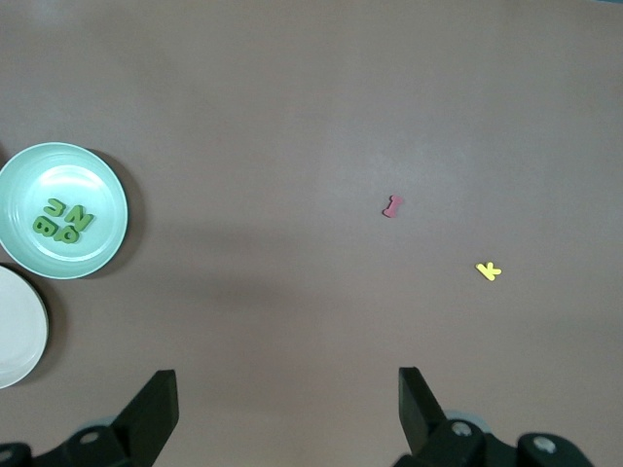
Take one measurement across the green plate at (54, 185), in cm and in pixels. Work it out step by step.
Physical size: about 19.8 cm
Edges: (64, 143), (64, 278)
Apparent size = 278 - 143 = 135 px
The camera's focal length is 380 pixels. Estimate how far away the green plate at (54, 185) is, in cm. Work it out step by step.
Depth = focal length * physical size / apparent size = 380 * 19.8 / 135 = 55.7 cm
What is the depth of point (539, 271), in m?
0.574
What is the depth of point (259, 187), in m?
0.565
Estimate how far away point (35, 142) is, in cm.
55.9
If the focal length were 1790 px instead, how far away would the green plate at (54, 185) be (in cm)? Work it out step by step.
Depth = focal length * physical size / apparent size = 1790 * 19.8 / 135 = 262.5 cm
